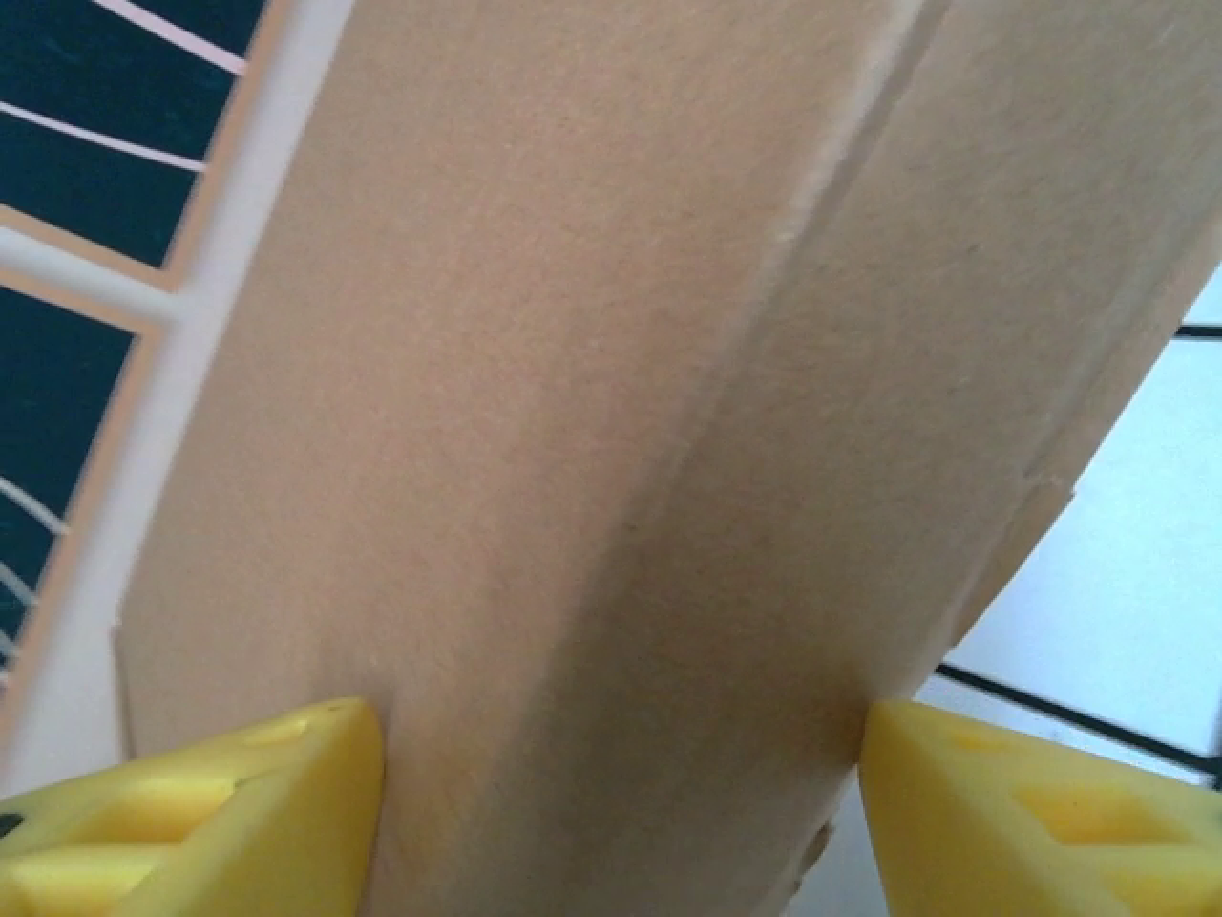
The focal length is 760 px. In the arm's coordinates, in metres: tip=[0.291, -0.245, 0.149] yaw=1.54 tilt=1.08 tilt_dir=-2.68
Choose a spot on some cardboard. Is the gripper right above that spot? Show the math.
Cardboard: at (676, 348)
Going straight down, the gripper lands at: (618, 738)
Gap right in the image ≈ 0.028 m
Gap up in the image ≈ 0.032 m
Image right, in the arm's axes = (cos(yaw), sin(yaw)) = (cos(1.54), sin(1.54)) = (0.031, 1.000)
Image up, in the arm's axes = (-sin(yaw), cos(yaw)) = (-1.000, 0.031)
Move = gap right × image right + gap up × image up = 0.028 × (0.031, 1.000) + 0.032 × (-1.000, 0.031) = (-0.031, 0.029) m
Goal = tip + move = (0.291, -0.245) + (-0.031, 0.029) = (0.260, -0.216) m
Length of the move = √((-0.031)² + 0.029²) = 0.042 m
Lined up (within 0.02 m)? 0.042 ≥ 0.02, so no
